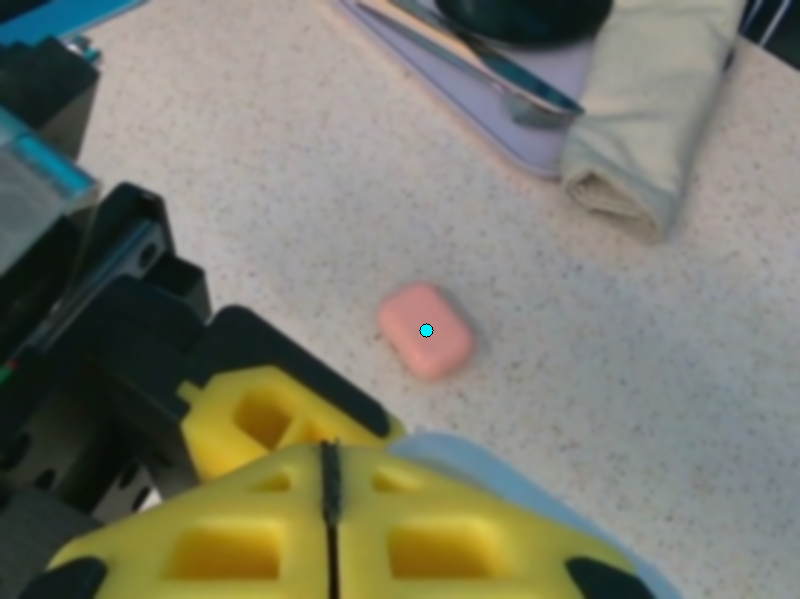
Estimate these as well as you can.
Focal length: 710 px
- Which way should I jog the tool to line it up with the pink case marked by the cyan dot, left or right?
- right
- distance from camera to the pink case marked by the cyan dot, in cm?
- 42.4 cm
